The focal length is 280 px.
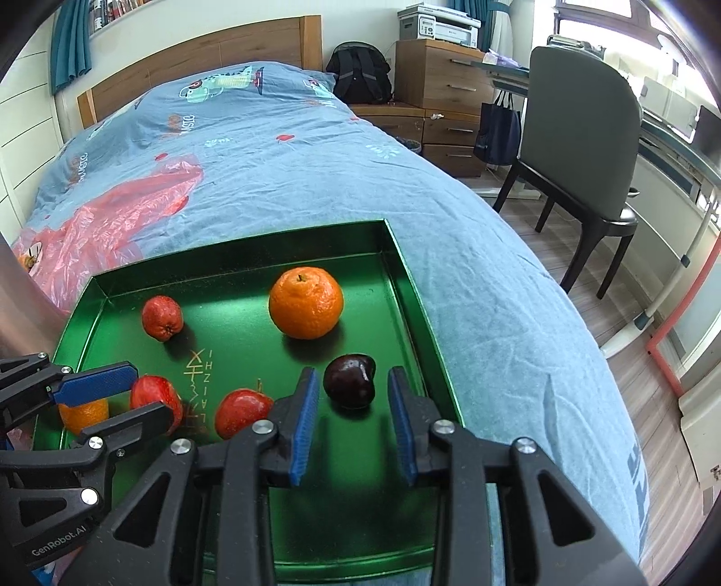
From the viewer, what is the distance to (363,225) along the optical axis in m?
0.21

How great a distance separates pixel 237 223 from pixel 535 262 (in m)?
0.32

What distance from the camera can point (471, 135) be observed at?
1298mm

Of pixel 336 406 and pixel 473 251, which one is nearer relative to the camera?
pixel 336 406

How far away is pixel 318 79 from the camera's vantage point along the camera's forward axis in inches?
40.92

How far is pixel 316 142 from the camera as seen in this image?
1.536 feet

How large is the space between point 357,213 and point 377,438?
210 mm

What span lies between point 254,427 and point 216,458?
0.65 inches

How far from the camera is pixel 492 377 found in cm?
14.3

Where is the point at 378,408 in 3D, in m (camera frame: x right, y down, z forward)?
(0.014, 0.059, 0.146)

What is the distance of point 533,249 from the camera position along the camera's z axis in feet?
3.44

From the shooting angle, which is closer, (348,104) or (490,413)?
(490,413)

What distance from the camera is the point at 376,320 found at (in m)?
0.18

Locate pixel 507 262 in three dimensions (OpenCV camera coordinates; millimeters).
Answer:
(136, -35, 215)

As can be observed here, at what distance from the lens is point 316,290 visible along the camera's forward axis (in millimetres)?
155

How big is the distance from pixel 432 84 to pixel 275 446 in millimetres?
1588

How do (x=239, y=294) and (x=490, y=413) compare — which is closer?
(x=490, y=413)
